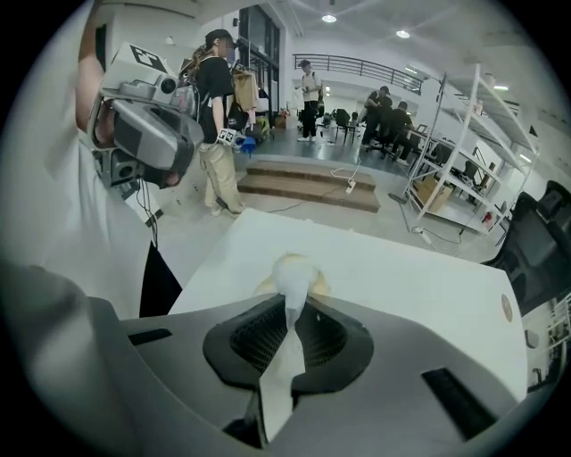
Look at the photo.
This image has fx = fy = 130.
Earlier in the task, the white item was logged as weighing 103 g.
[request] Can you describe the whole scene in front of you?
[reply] A white tabletop lies just beyond my gripper, with a soft-looking white and pale yellowish item on it near the gripper's tip. Behind it is a bright indoor space with brown steps, a white shelving rack on the right and several people in the background. Part of a grey device shows at the left, and a black mesh chair is at the right edge.
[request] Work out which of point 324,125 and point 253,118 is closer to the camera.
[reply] point 253,118
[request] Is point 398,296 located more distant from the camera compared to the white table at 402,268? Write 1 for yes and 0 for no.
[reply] 0
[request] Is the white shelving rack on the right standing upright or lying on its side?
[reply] The white shelving rack is standing upright.
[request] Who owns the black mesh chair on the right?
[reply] Can't tell from the photo.
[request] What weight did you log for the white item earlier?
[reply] The white item was logged at 103 g.
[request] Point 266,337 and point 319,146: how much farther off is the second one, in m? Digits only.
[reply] 2.35
